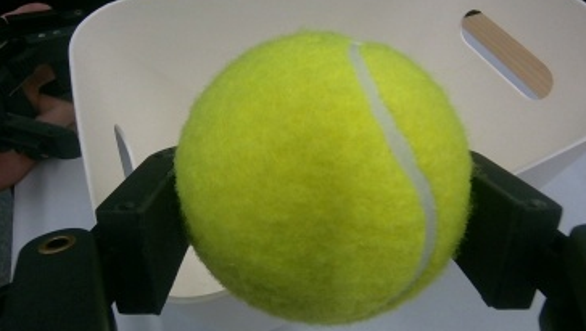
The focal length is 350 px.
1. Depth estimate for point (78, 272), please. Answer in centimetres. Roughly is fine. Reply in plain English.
I'd say 6 centimetres.
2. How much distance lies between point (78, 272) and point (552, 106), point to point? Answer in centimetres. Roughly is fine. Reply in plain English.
They're about 26 centimetres apart.
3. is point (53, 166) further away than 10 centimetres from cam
Yes
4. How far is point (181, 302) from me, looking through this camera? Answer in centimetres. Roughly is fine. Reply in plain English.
Roughly 11 centimetres from the viewpoint.
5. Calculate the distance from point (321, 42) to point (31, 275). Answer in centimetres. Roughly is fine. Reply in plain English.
I get 7 centimetres.
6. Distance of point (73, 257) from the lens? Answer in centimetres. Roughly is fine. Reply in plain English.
6 centimetres or so.
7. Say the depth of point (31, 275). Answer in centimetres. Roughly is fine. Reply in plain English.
6 centimetres or so.
